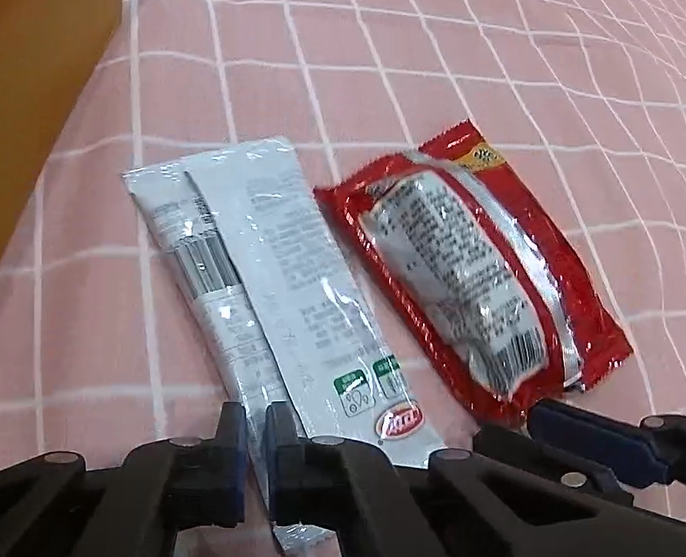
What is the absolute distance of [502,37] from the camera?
303 millimetres

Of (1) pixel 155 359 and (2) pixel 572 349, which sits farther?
(2) pixel 572 349

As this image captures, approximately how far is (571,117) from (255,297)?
8.28 inches

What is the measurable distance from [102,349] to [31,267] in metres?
0.039

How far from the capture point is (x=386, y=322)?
7.96 inches

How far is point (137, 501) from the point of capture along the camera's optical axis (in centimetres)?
7.7

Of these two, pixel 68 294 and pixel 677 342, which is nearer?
pixel 68 294

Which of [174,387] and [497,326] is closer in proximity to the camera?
[174,387]

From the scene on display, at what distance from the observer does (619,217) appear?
0.858ft

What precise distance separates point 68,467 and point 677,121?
39.2cm

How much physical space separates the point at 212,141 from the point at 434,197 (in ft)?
0.280

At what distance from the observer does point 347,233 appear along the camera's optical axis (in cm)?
20.8

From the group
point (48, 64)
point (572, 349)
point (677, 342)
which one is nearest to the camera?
point (48, 64)

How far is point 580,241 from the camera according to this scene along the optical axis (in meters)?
0.246

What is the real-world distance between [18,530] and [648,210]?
0.304 meters

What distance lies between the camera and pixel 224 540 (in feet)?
0.497

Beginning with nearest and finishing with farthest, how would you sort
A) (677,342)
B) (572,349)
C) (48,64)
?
(48,64), (572,349), (677,342)

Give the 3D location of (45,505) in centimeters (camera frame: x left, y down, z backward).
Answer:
(4.3, 3.4, -7.1)

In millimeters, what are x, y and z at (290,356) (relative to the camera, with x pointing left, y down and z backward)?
(16, 24, -173)

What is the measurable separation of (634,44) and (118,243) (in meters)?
0.378

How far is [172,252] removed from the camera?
0.589 feet

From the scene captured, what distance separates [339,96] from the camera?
241 millimetres

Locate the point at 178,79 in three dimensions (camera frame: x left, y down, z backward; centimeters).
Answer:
(6.5, -8.2, -21.7)
